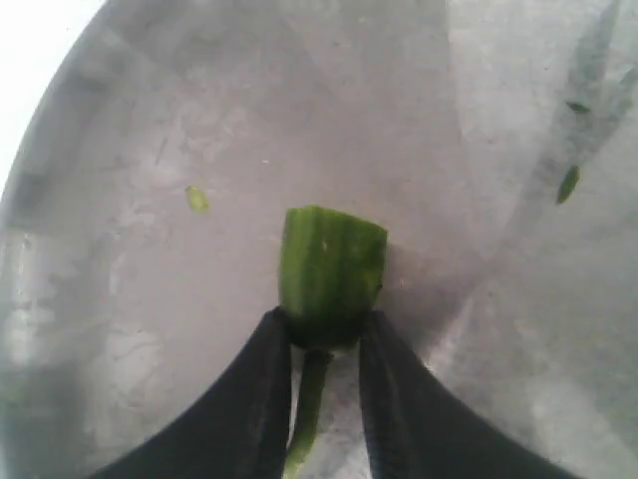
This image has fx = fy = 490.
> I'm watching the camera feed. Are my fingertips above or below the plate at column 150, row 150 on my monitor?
The fingertips appear below the plate at column 150, row 150 in the shot.
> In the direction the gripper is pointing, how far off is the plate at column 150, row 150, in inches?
About 1.7 in, forward only.
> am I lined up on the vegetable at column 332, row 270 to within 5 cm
Yes
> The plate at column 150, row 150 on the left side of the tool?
Yes
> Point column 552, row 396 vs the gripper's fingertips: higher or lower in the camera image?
Point column 552, row 396 is lower in the camera image.
